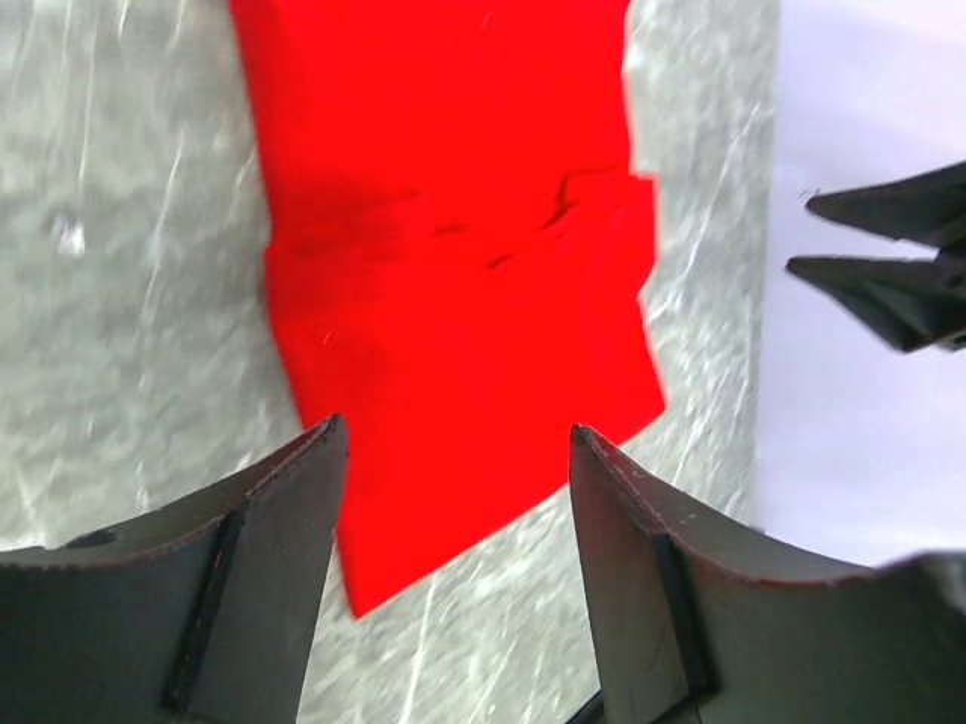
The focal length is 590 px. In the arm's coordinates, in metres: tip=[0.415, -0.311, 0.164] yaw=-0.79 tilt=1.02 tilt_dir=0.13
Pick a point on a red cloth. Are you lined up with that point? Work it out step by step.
Red cloth: pixel (461, 252)
Going straight down, the gripper lands at: (230, 371)
Error right in the picture: about 0.110 m
Error up in the picture: about 0.054 m
Picture right, in the arm's axes = (cos(yaw), sin(yaw)) = (cos(-0.79), sin(-0.79)) = (0.704, -0.710)
Picture up, in the arm's axes = (-sin(yaw), cos(yaw)) = (0.710, 0.704)
Move = error right * picture right + error up * picture up = 0.110 * (0.704, -0.710) + 0.054 * (0.710, 0.704) = (0.116, -0.040) m
Goal = tip + move = (0.415, -0.311) + (0.116, -0.040) = (0.531, -0.351) m
Distance to move = sqrt(0.116^2 + (-0.040)^2) = 0.123 m
Lined up (within 0.02 m)? 0.123 >= 0.02, so no
